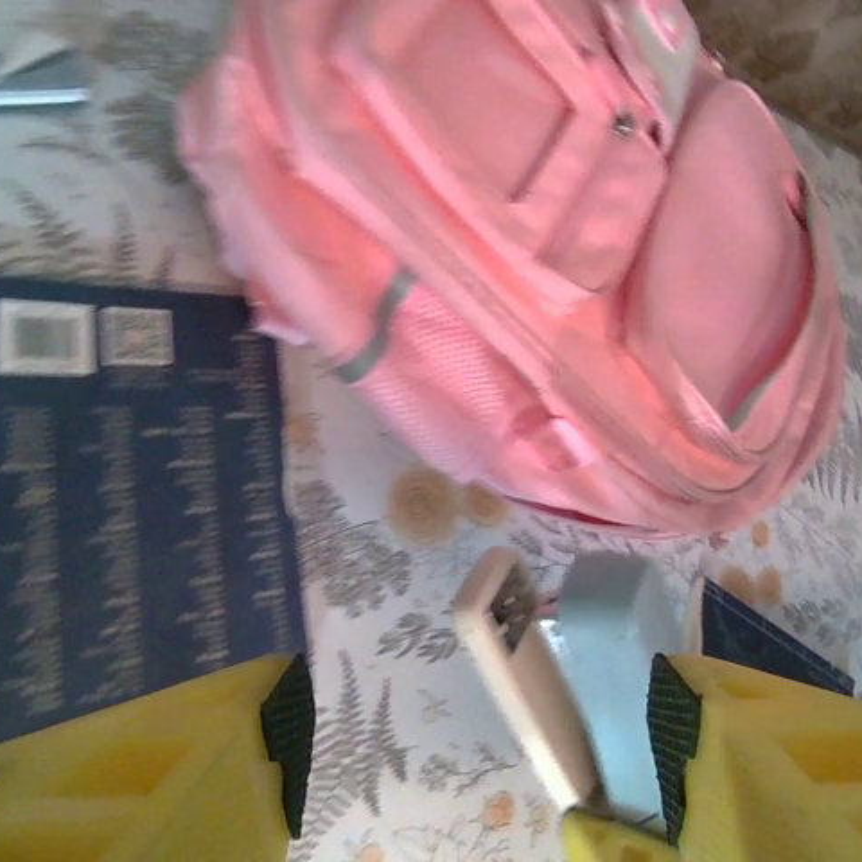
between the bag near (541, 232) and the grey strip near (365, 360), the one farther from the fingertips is the bag.
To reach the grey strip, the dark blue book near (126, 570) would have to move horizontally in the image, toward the right.
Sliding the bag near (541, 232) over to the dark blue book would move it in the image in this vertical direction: down.
